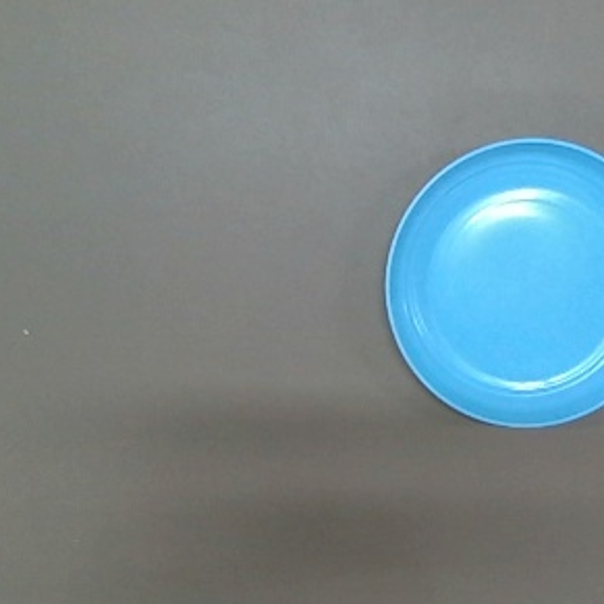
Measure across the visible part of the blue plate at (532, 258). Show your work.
Real span ≈ 19.7 cm
Edge pixels: (529, 140), (529, 426)
Span in pixels = 426 − 140 = 286 px
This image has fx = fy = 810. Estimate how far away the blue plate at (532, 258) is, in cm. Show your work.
Distance from the camera = focal length × real span / span in pixels = 810 × 19.7 / 286 = 55.8 cm
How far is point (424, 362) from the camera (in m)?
0.560
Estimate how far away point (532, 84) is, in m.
0.552
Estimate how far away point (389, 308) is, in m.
0.548
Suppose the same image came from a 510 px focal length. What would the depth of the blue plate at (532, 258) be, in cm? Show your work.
Distance from the camera = focal length × real span / span in pixels = 510 × 19.7 / 286 = 35.1 cm
